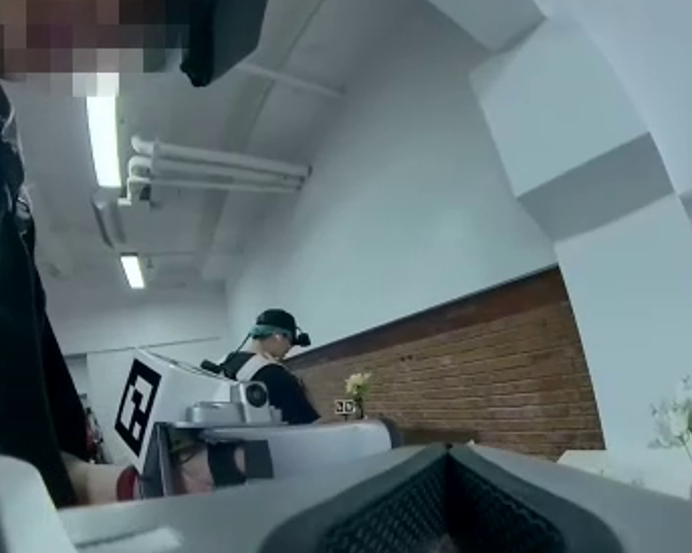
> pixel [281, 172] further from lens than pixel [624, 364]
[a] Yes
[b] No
[a] Yes
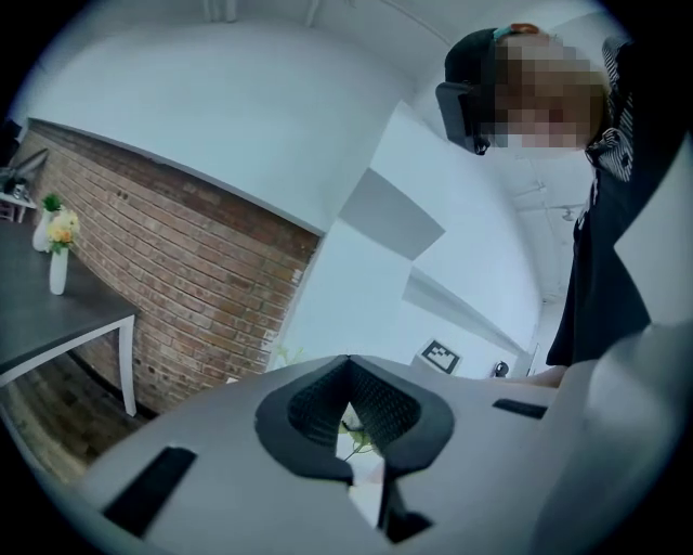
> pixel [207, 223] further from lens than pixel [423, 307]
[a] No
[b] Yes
[a] No
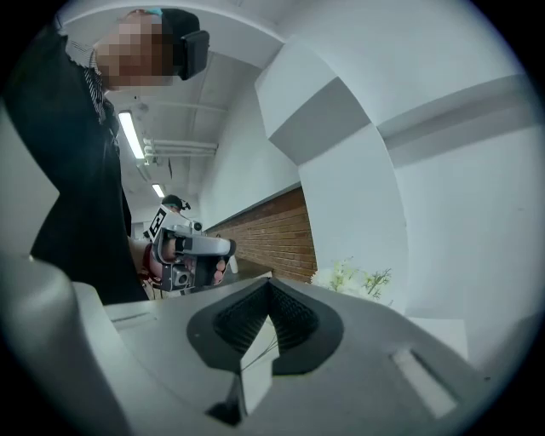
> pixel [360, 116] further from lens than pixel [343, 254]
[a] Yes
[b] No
[b] No
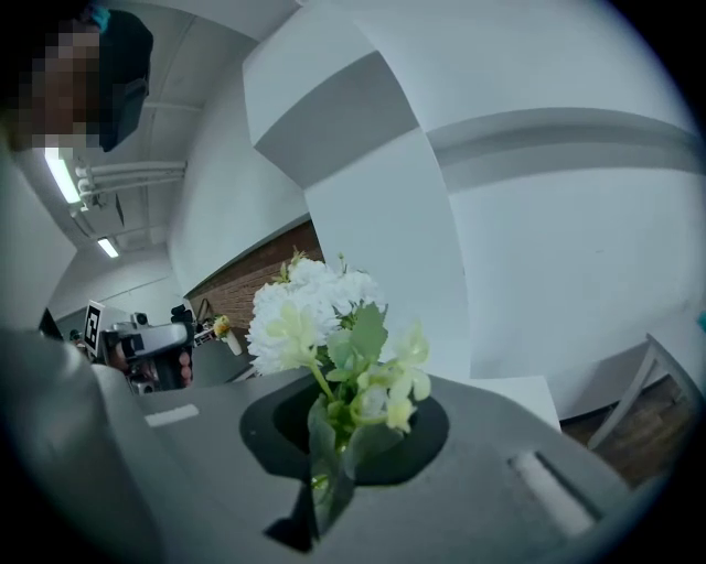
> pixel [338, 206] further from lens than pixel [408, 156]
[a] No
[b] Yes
[b] Yes
